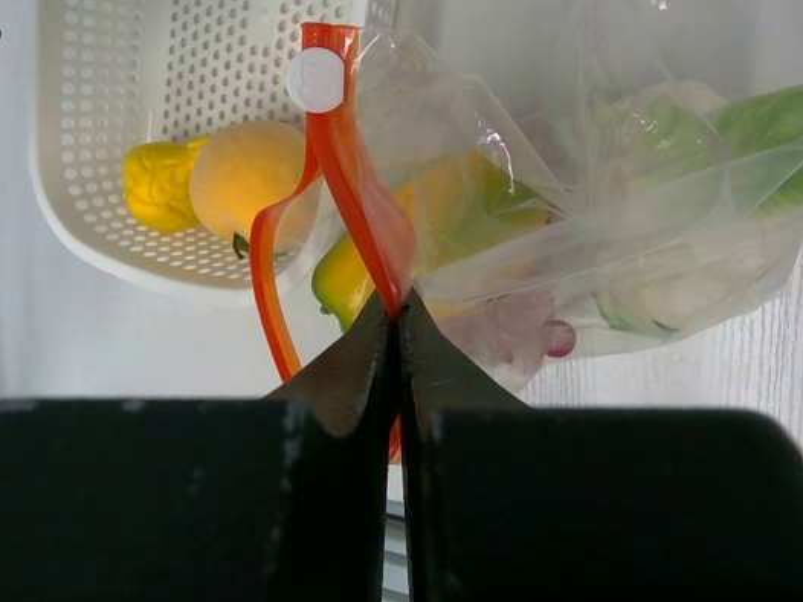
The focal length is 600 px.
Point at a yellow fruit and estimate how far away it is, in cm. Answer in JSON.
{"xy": [156, 167], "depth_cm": 39.3}
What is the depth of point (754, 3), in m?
0.297
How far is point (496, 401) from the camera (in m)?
0.081
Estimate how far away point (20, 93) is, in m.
0.513
